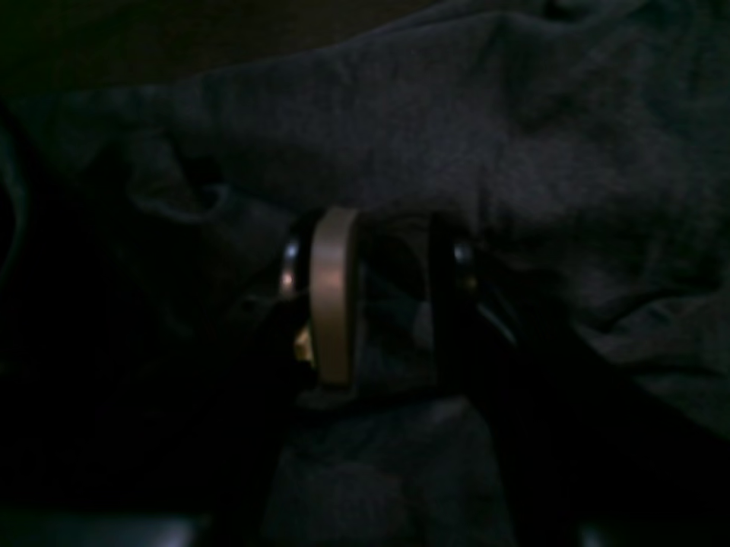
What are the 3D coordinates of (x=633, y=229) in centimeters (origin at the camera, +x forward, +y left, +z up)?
(12.9, -8.6, 1.4)

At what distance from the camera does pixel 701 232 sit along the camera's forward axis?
0.413 feet

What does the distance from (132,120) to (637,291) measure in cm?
18.4

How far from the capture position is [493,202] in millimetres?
131

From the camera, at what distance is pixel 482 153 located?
136 millimetres

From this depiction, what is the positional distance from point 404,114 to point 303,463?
0.131m

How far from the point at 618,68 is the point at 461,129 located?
1.97 inches

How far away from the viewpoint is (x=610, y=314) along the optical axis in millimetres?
129

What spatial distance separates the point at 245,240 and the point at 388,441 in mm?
86

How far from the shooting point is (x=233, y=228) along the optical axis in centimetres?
14.3

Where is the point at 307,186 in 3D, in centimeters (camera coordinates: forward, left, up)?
(14.6, 2.0, 3.0)

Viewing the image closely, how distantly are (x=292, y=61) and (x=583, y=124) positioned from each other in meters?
0.101

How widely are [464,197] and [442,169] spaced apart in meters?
0.012

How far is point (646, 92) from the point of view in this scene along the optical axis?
0.124m

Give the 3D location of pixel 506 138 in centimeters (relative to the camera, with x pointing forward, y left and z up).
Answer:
(13.5, -4.7, 4.4)

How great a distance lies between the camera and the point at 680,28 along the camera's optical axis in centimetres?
12.2

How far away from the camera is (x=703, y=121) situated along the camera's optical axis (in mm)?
123

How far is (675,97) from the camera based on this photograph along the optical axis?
12.3cm
